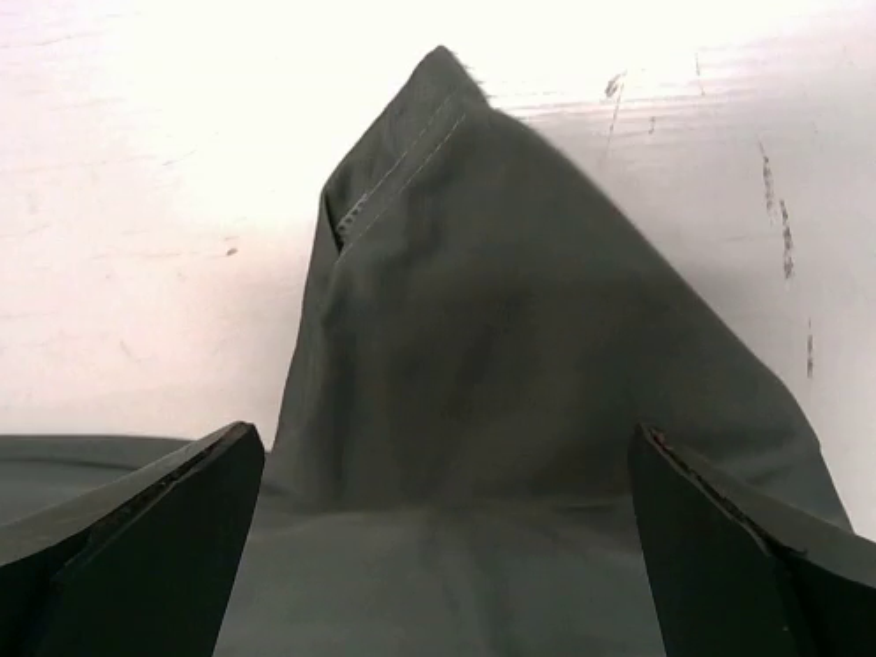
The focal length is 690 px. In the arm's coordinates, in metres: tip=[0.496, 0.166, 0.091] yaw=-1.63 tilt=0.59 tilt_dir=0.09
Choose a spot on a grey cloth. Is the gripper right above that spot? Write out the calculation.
Grey cloth: pixel (443, 568)
Going straight down, the gripper lands at: (475, 352)
Gap right in the image ≈ -0.011 m
Gap up in the image ≈ -0.080 m
Image right, in the arm's axes = (cos(yaw), sin(yaw)) = (cos(-1.63), sin(-1.63)) = (-0.059, -0.998)
Image up, in the arm's axes = (-sin(yaw), cos(yaw)) = (0.998, -0.059)
Move = gap right · image right + gap up · image up = -0.011 · (-0.059, -0.998) + (-0.080) · (0.998, -0.059) = (-0.079, 0.016) m
New position = tip + move = (0.496, 0.166) + (-0.079, 0.016) = (0.417, 0.182) m
Distance to move = √((-0.079)² + 0.016²) = 0.081 m
Lined up (within 0.02 m)? 0.081 ≥ 0.02, so no
